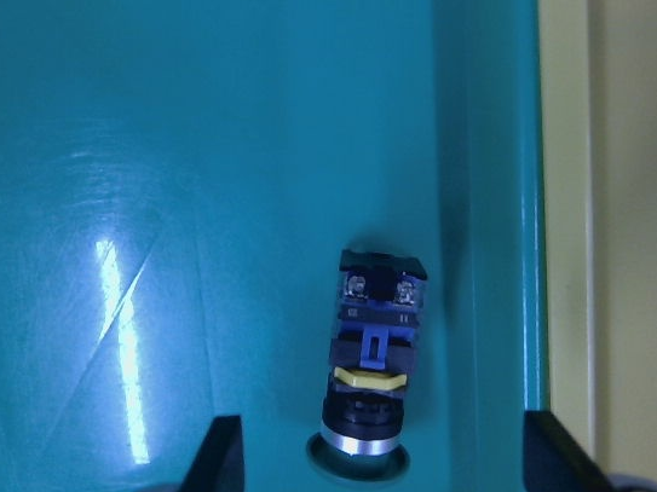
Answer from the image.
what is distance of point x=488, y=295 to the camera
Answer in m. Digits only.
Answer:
0.205
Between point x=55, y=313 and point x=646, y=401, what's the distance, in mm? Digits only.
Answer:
234
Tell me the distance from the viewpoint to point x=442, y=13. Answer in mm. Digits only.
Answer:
196
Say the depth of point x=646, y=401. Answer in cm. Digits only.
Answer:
21.6
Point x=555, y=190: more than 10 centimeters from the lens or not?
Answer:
Yep
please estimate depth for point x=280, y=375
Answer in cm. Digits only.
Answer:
22.5
